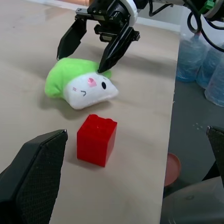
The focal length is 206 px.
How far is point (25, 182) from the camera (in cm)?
6.2
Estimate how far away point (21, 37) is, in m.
0.433
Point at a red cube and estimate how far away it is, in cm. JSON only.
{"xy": [96, 140], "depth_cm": 19.4}
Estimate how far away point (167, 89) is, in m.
0.351
